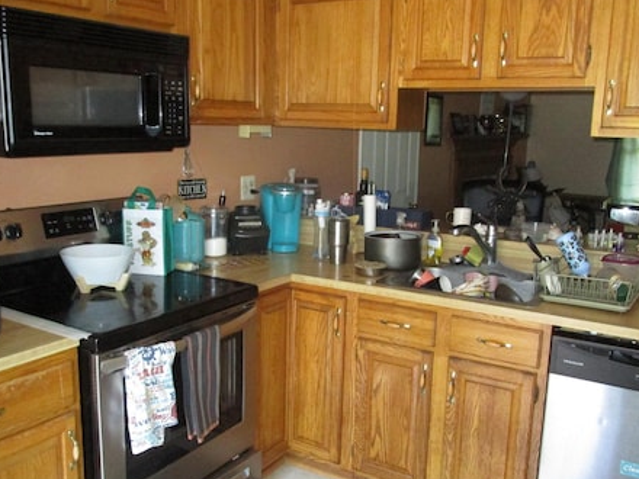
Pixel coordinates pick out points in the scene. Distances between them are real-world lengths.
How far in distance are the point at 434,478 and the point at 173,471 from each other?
98 centimetres

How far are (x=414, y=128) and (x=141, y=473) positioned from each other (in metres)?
1.86

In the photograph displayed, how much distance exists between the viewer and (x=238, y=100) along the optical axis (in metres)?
2.79

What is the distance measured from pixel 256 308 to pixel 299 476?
810 mm

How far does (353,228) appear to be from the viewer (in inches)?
119

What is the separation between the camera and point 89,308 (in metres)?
2.04

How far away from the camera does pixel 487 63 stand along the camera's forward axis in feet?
8.21

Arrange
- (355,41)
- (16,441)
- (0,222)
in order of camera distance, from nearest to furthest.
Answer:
(16,441)
(0,222)
(355,41)

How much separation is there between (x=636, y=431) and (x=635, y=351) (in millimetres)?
254

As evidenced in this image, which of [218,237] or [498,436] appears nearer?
[498,436]

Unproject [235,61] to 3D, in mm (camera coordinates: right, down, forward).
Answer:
(-346, -734, 2750)

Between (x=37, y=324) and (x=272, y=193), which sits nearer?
(x=37, y=324)

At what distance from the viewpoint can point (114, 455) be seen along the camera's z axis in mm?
1856

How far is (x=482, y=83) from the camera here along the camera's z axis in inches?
99.5

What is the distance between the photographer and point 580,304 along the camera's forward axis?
86.4 inches

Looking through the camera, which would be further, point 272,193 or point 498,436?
point 272,193

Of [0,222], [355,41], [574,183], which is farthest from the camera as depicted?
[574,183]

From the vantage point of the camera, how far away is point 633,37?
7.39 ft

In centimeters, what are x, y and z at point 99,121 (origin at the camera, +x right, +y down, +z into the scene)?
(-71, -38, 213)

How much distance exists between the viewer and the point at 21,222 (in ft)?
7.21

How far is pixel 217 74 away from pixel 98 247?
2.78 ft

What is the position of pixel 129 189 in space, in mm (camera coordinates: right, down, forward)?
(-760, -200, 2645)

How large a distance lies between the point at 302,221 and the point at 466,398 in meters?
1.24
